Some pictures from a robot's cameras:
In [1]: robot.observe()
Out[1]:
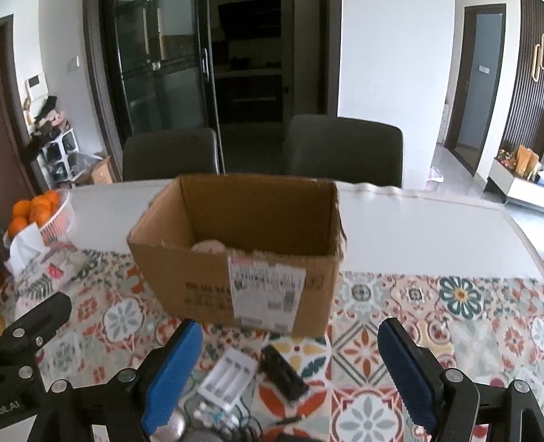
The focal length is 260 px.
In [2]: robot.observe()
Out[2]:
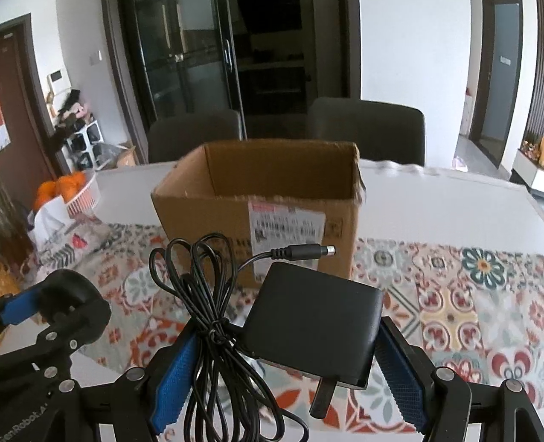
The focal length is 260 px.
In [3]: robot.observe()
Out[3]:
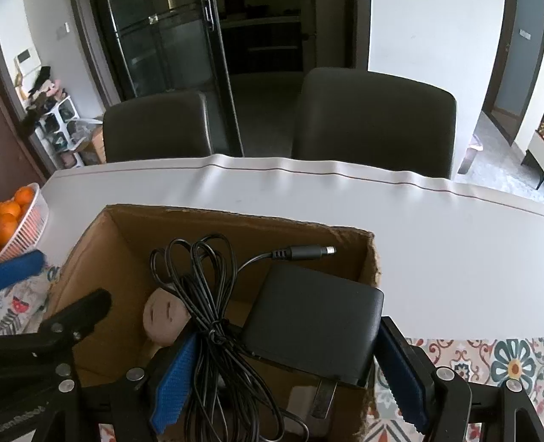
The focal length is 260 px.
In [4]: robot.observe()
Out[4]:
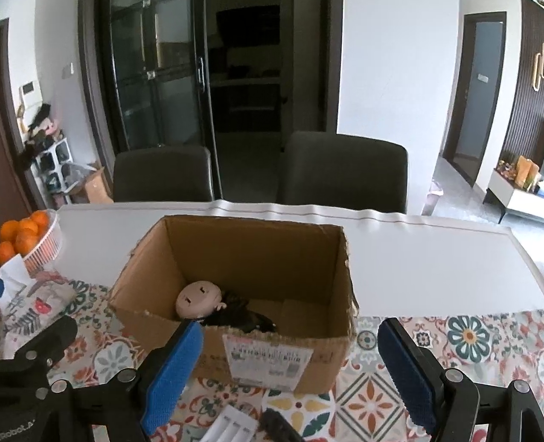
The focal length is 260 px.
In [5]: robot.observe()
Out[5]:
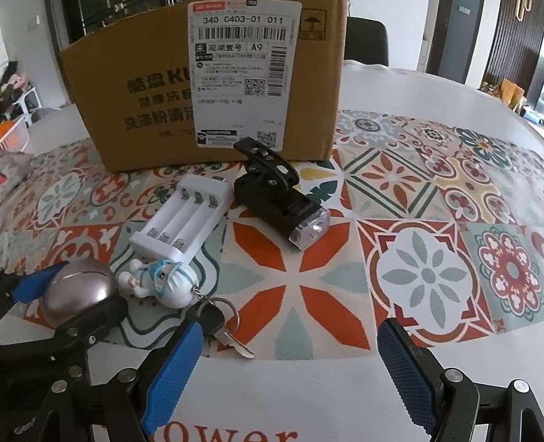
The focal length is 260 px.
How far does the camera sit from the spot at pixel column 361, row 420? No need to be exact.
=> The spot at pixel column 361, row 420 sits about 10 centimeters away.
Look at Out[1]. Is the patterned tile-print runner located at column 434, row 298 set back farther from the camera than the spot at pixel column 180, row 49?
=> No.
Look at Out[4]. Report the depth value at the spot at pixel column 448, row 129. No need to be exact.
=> Roughly 280 centimeters.
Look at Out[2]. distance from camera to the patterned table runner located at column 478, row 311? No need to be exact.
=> Roughly 27 centimeters.
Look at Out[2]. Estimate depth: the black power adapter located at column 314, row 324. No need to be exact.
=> That's 9 centimeters.
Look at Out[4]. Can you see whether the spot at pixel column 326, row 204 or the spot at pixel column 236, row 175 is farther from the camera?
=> The spot at pixel column 236, row 175, by depth.
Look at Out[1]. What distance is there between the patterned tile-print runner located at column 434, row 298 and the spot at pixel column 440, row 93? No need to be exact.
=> The distance is about 130 centimeters.
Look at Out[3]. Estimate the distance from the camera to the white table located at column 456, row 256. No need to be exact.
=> Looks like 30 centimeters.
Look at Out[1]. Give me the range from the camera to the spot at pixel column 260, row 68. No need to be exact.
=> 281 centimeters or so.
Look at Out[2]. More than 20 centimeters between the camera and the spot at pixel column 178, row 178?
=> Yes.
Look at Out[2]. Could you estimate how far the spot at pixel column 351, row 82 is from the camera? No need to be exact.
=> Roughly 120 centimeters from the viewpoint.
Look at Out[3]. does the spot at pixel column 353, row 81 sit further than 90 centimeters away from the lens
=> No.
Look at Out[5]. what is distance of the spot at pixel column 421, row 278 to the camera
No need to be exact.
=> Roughly 15 centimeters.
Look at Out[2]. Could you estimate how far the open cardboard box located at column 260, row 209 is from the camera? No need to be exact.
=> Roughly 25 centimeters.
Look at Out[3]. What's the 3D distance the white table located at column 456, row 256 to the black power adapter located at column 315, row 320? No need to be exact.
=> 32 centimeters
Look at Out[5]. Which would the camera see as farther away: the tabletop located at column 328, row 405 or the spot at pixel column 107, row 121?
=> The spot at pixel column 107, row 121 is deeper.
